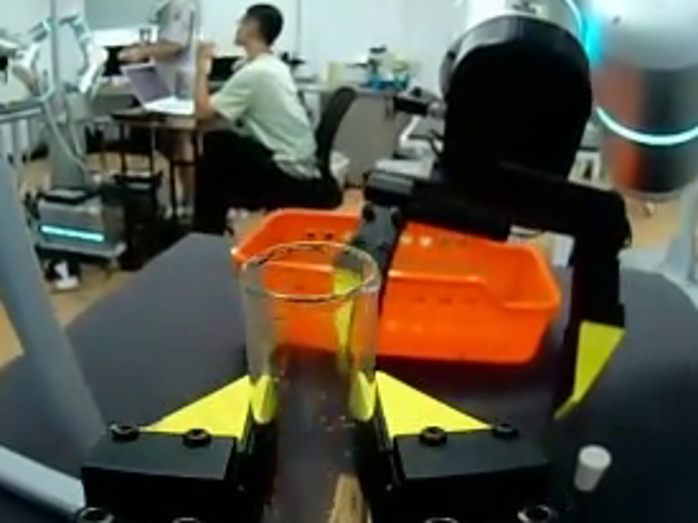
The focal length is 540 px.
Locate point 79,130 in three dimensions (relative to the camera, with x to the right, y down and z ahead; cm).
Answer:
(-146.7, -68.0, 261.9)

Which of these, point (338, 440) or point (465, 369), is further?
point (465, 369)

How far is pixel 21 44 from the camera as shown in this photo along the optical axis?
2203mm

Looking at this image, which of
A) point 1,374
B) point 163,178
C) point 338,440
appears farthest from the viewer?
point 163,178

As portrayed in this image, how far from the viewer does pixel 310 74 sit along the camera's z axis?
16.248 ft

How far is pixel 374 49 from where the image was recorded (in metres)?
4.028

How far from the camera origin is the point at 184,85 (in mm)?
2712

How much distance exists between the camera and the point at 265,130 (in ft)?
7.590

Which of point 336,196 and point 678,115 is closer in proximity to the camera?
point 678,115

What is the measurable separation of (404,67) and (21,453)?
13.474 feet

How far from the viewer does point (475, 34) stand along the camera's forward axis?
234mm

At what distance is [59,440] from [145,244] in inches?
94.10

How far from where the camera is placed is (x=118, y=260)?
2.520 m

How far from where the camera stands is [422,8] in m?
4.794

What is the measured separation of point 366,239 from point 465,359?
277 millimetres

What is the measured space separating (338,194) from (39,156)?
3.921 metres

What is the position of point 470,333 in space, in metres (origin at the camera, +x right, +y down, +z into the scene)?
(0.107, 0.065, 0.466)
